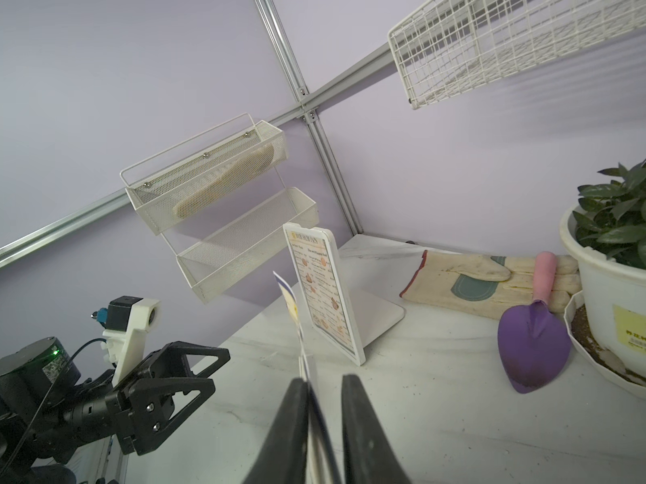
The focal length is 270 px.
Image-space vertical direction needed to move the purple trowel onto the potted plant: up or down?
up
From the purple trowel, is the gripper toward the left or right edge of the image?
left
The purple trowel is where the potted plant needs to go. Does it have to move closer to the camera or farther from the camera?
farther
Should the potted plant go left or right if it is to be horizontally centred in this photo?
left
